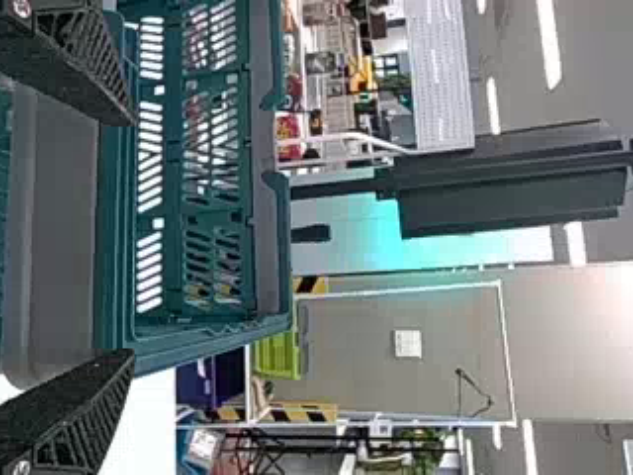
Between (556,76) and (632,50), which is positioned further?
(556,76)

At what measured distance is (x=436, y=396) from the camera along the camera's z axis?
2.04 metres

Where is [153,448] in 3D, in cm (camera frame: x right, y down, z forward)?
(-23.9, 30.9, 62.1)

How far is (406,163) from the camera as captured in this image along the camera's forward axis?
58.66 inches

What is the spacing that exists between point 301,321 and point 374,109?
5.98 metres

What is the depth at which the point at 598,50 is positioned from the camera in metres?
3.26

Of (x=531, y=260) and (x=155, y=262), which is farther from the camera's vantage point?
(x=531, y=260)

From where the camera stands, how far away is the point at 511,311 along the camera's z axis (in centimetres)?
201.5

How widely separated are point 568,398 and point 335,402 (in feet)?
3.47

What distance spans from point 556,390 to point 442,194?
46.05 inches

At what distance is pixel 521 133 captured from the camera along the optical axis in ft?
4.94

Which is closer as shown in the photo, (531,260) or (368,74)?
(531,260)

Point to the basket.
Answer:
[50, 238]

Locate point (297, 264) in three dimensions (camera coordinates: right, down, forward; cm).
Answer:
(-10.2, 14.2, 229.3)

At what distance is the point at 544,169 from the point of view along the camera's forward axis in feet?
4.42

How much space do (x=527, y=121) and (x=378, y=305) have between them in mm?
3145

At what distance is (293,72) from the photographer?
163.3cm

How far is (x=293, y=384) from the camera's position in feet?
7.20
